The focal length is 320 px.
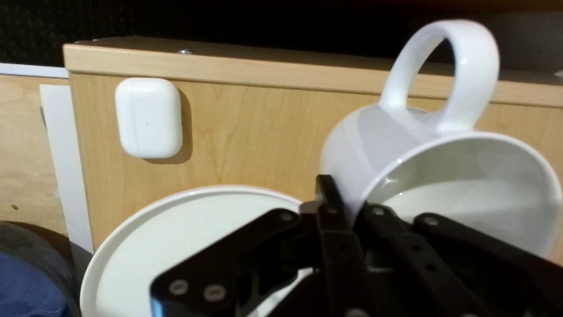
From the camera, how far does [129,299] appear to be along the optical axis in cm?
29.8

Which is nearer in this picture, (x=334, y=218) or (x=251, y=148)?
(x=334, y=218)

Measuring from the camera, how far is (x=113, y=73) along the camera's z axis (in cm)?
23.5

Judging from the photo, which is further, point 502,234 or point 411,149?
point 502,234

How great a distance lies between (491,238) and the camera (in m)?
0.112

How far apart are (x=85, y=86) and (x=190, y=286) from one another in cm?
21.3

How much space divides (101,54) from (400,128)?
0.687 feet

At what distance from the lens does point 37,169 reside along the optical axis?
29.2cm

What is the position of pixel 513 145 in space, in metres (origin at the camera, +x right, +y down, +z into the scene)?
(0.098, -0.006, 0.137)

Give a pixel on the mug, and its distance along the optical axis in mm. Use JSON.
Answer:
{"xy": [359, 147], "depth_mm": 156}

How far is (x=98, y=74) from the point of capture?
235mm

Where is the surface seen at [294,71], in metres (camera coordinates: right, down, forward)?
(0.009, -0.069, 0.252)

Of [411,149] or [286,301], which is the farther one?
[411,149]

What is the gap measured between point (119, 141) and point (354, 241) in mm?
221

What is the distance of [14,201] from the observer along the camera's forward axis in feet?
0.982

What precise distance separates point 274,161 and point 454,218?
14.4 centimetres

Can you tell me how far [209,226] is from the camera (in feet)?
0.930

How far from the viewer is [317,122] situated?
27.0cm
